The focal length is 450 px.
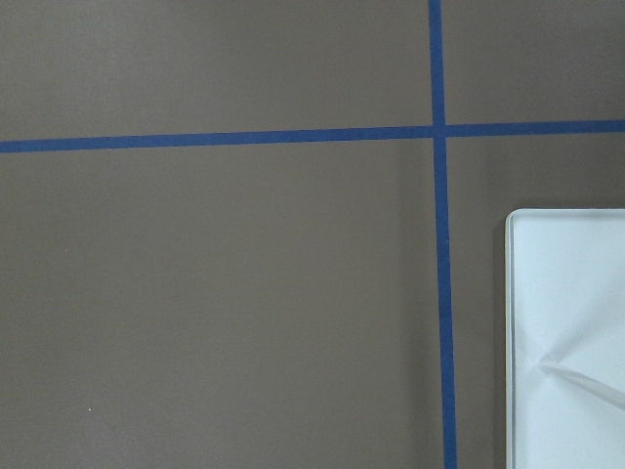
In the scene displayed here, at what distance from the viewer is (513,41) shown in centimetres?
36.4

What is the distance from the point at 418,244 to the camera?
36.1 cm

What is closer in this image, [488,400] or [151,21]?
[488,400]

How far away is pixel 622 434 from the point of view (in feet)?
1.128

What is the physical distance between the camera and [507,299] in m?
0.352

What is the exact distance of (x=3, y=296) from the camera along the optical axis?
0.378 meters

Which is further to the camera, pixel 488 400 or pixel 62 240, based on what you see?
pixel 62 240

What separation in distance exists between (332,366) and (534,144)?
239 mm

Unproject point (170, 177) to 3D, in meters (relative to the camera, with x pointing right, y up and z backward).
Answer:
(-0.118, 0.049, -0.375)

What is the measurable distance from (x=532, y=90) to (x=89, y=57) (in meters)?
0.366

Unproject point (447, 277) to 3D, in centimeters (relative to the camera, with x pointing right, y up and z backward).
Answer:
(10.6, -3.2, -35.9)

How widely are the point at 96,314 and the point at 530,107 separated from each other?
38.9 cm

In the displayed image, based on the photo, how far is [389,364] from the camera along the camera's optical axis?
35.9 cm

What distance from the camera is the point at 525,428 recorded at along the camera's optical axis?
349 millimetres

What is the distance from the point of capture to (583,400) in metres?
0.346

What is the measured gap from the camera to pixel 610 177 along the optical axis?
0.355 m

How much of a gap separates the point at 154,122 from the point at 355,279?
0.211 m

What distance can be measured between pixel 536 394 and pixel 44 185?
431mm

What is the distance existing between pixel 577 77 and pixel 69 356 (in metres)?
0.468

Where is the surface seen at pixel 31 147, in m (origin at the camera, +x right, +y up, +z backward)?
(-0.237, 0.076, -0.382)
